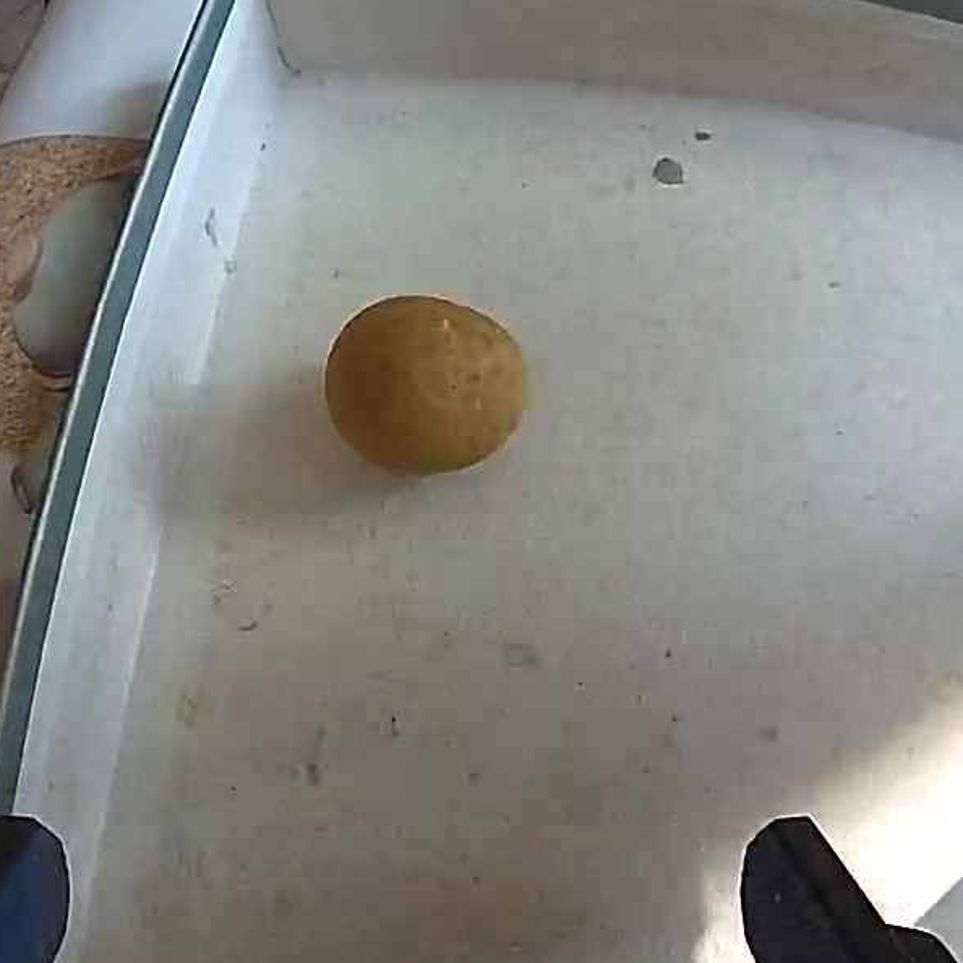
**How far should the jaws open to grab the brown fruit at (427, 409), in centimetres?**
2.8 centimetres, roughly.

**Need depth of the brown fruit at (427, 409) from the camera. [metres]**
It's about 0.129 metres away.

